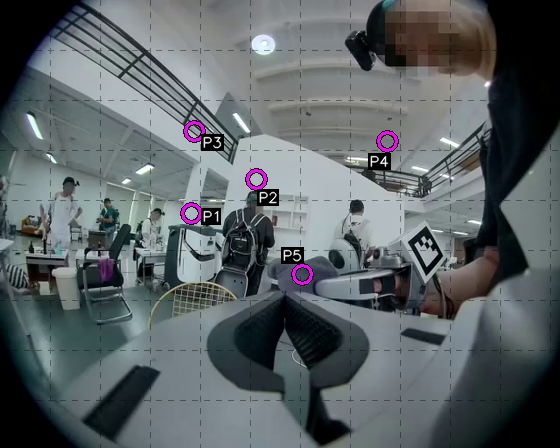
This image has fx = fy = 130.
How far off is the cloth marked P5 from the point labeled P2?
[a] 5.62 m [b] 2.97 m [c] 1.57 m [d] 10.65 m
b
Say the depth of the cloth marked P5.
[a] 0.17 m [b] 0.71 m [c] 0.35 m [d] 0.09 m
a
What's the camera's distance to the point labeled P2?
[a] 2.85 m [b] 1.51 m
a
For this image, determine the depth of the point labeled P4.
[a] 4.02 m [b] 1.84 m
a
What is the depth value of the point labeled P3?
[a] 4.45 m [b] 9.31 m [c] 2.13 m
c
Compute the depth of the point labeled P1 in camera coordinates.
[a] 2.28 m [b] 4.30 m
a
